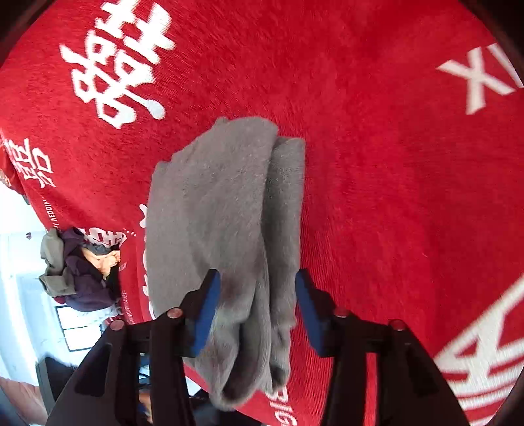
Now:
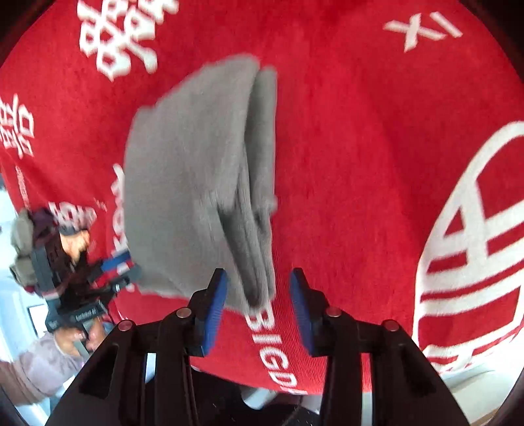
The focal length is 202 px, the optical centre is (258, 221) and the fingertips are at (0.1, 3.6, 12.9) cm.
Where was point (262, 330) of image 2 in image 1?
[278, 401]
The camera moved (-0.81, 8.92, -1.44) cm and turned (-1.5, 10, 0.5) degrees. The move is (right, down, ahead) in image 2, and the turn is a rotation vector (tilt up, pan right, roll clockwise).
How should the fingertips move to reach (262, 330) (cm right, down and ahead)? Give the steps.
Same point in image 1: (278, 401)
Lens distortion: too large to triangulate
Depth ≈ 18.1 cm
Right of the camera ≈ 0.5 cm
Down from the camera ≈ 10.8 cm
From the fingertips = (right, down, depth) − fingertips = (0.5, 10.8, 18.1) − (0.1, 3.6, 12.9) = (0.4, 7.2, 5.2) cm
Between the fingers? no
